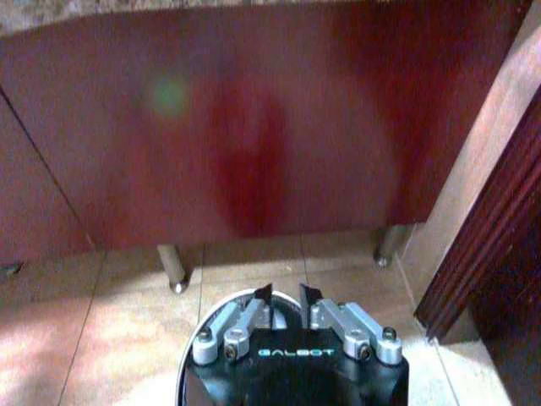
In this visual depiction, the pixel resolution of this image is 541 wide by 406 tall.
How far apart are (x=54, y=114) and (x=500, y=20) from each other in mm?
710

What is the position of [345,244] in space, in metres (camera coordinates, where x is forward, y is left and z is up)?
(0.901, -0.240, -0.086)

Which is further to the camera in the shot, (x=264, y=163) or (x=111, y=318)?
(x=111, y=318)

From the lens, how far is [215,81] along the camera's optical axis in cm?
43.5

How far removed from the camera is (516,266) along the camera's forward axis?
1.793 feet

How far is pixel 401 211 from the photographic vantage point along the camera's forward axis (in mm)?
663

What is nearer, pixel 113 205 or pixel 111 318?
pixel 113 205

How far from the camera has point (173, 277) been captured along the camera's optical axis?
786mm

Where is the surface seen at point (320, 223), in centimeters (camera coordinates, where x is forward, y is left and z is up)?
(64.9, -11.5, -2.6)

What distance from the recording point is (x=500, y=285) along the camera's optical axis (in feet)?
1.90

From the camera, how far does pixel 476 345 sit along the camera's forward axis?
28.15 inches

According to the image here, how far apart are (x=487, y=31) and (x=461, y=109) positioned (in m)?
0.11

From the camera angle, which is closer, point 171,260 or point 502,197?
point 502,197

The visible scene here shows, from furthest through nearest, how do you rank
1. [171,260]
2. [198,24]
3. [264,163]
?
[171,260] → [264,163] → [198,24]

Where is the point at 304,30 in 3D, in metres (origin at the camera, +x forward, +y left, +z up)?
(0.404, -0.048, 0.198)

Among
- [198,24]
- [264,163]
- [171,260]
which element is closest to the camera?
[198,24]

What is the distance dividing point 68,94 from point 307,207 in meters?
0.46

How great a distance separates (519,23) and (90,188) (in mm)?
766

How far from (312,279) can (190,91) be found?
552 millimetres

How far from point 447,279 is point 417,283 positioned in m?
0.15

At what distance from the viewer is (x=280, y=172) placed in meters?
0.55

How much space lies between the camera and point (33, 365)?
2.286 ft

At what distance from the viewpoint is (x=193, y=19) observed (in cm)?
38.2
